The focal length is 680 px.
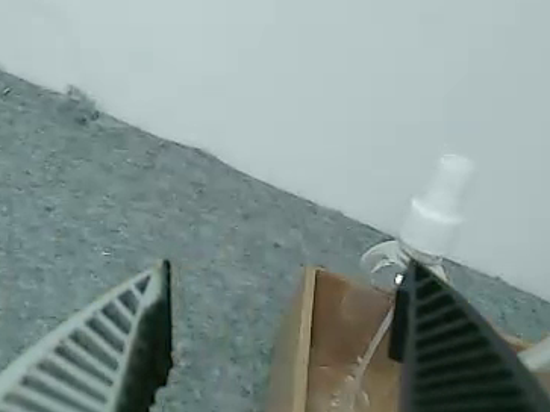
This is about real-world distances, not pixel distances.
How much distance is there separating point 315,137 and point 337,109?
0.03 m

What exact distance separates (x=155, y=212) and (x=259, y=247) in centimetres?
7.5

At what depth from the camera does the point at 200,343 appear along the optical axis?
0.39 m

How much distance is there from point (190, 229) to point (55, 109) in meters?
0.15

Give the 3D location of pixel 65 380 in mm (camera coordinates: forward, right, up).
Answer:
(95, -29, -24)

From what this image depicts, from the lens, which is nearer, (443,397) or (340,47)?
(443,397)

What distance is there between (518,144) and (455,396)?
39.5 cm

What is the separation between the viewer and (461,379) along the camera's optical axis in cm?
9.8

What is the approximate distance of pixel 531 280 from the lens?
52.6cm

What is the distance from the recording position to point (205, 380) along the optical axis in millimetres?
376

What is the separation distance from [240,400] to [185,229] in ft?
0.42

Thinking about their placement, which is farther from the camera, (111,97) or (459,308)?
(111,97)

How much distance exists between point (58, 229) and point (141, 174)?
86mm

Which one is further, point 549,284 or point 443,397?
point 549,284

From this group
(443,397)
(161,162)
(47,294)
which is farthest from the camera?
(161,162)

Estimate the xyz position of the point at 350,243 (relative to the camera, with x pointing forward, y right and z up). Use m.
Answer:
(0.509, 0.056, -0.027)

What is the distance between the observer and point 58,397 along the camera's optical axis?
9.2cm

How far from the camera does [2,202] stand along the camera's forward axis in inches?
16.50

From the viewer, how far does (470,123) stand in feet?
1.51

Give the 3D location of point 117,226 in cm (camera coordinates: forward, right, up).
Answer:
(43.9, -10.2, -1.3)

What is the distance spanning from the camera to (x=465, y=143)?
470mm

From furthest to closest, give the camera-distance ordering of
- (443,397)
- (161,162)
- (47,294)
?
(161,162)
(47,294)
(443,397)

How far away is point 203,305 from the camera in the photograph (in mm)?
415
